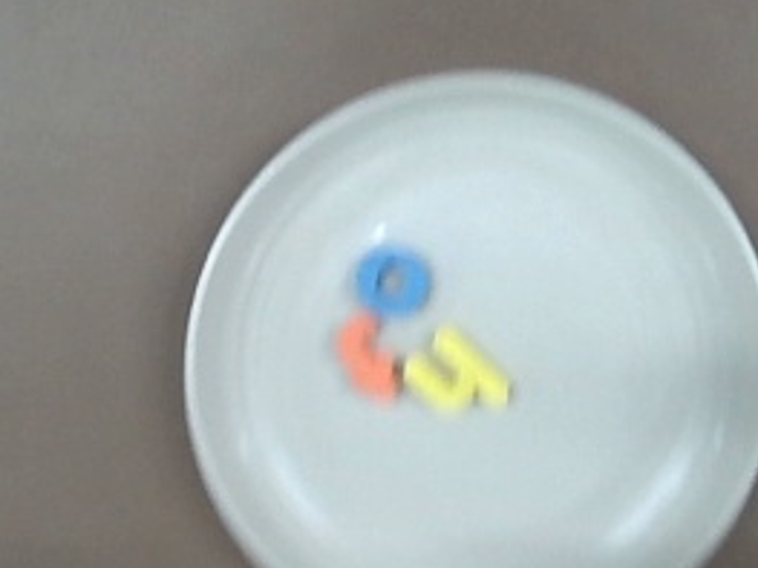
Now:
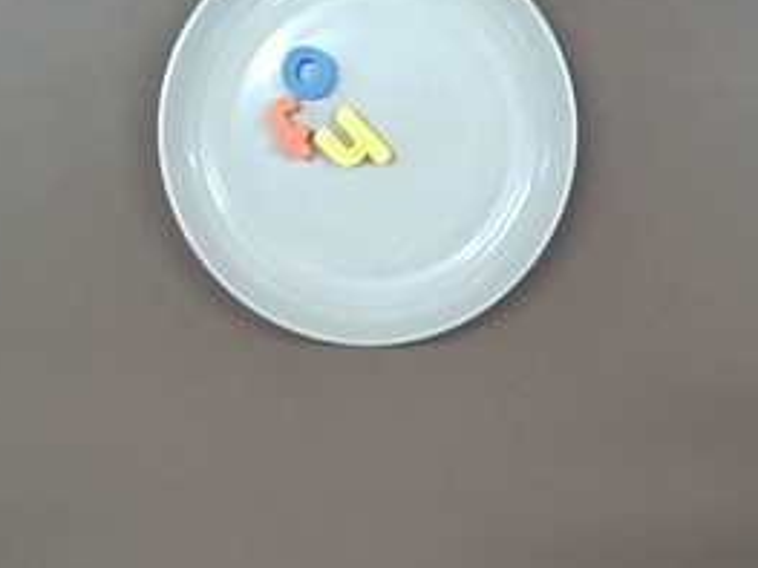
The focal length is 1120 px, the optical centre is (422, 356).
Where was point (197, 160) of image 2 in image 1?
[241, 414]
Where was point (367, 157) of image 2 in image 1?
[476, 392]
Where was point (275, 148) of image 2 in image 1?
[348, 386]
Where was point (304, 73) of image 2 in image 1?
[387, 281]
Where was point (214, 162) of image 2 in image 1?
[265, 408]
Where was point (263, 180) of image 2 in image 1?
[331, 431]
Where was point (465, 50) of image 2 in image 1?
[612, 245]
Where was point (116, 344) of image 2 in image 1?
out of view
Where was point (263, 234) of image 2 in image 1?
[334, 502]
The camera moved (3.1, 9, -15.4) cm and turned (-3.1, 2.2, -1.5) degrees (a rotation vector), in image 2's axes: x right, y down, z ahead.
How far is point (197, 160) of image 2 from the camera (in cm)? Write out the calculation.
Match in image 1: (241, 414)
Lens distortion: small
Corrected for the turn = (241, 414) rotated by (3.1, -2.2, 1.5) degrees = (196, 348)
Parallax in y = 348 − 160 = 188 px
Pixels from centre = 348 − 356 = -8 px
Depth = (focal length × move down − pixels from centre × move ahead) / parallax = (1120 × 9 − (-8) × (-15.4)) / 188 = (10080 − 123.2) / 188 = 9956.8 / 188 = 53.0 cm
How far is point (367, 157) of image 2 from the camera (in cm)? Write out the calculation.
Match in image 1: (476, 392)
Lens distortion: small
Corrected for the turn = (476, 392) rotated by (3.1, -2.2, 1.5) degrees = (433, 332)
Parallax in y = 332 − 157 = 175 px
Pixels from centre = 332 − 356 = -24 px
Depth = (focal length × move down − pixels from centre × move ahead) / parallax = (1120 × 9 − (-24) × (-15.4)) / 175 = (10080 − 369.6) / 175 = 9710.4 / 175 = 55.5 cm
